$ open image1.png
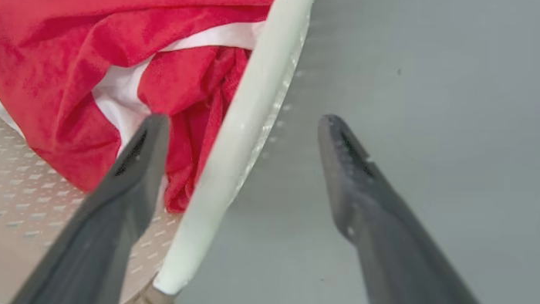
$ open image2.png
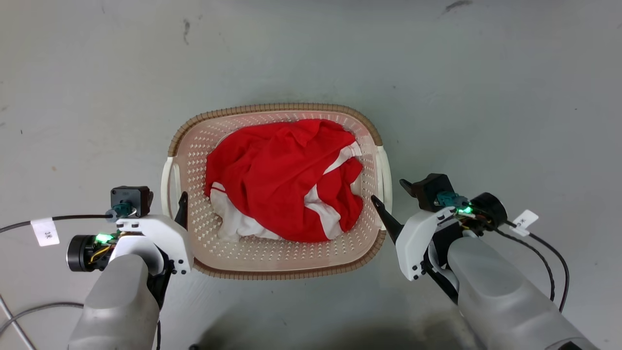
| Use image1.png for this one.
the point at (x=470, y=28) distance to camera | 264 millimeters |
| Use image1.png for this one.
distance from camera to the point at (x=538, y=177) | 261 millimeters |
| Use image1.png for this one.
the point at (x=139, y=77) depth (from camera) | 250 millimeters |
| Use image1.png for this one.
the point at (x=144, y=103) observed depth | 249 millimeters |
